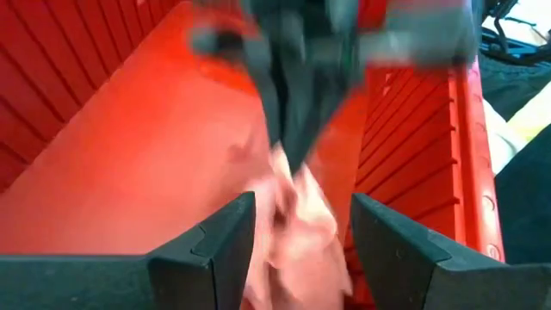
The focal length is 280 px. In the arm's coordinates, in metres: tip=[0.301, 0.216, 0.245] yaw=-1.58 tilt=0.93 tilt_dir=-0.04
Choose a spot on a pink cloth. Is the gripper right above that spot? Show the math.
Pink cloth: pixel (297, 276)
Where the gripper would land: (284, 277)
Offset right in the picture ~ 0.011 m
Offset up in the picture ~ 0.001 m
Picture right, in the arm's axes = (cos(yaw), sin(yaw)) = (cos(-1.58), sin(-1.58)) = (-0.009, -1.000)
Picture up, in the arm's axes = (-sin(yaw), cos(yaw)) = (1.000, -0.009)
Move = offset right * picture right + offset up * picture up = 0.011 * (-0.009, -1.000) + 0.001 * (1.000, -0.009) = (0.001, -0.011) m
Target = tip + move = (0.301, 0.216) + (0.001, -0.011) = (0.302, 0.205) m
Distance to move = sqrt(0.001**2 + (-0.011)**2) = 0.011 m
Lined up (within 0.02 m)? 0.011 < 0.02, so yes
